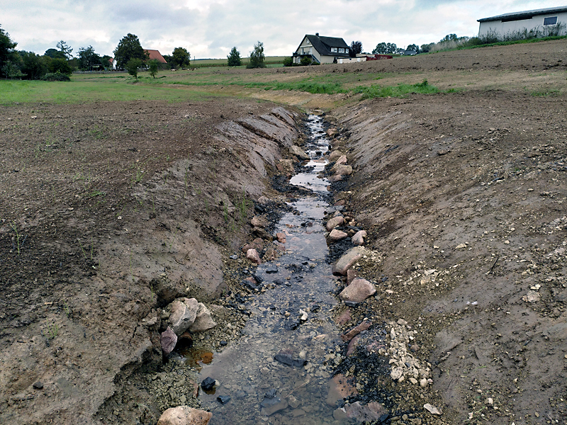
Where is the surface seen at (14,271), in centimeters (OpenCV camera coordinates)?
(-352, 77, 457)

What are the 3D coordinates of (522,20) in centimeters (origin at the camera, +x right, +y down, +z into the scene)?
(2761, -2213, 4034)

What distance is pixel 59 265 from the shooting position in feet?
15.8

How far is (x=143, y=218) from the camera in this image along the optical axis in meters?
6.38

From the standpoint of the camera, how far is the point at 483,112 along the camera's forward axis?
469 inches

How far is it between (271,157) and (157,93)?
19.0 m

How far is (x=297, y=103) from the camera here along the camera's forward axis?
28.6 meters

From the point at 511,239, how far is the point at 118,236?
616 cm

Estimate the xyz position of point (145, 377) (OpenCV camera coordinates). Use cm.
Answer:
(-169, 203, 428)

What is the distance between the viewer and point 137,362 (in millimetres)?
4215

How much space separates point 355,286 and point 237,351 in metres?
2.32

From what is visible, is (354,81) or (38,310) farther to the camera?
(354,81)

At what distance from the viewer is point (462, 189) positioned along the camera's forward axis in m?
7.33

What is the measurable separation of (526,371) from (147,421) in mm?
4044

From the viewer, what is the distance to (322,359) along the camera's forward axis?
16.3 feet

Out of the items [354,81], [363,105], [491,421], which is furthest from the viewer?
[354,81]

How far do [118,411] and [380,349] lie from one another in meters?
3.25

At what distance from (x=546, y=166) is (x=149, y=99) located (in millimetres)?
22781

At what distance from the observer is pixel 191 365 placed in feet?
15.8

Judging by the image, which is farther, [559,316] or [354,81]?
[354,81]

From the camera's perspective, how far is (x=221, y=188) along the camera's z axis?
8.97m

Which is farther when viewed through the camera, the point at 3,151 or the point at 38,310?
the point at 3,151

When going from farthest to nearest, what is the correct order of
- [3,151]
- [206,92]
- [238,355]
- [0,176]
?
[206,92] > [3,151] > [0,176] > [238,355]
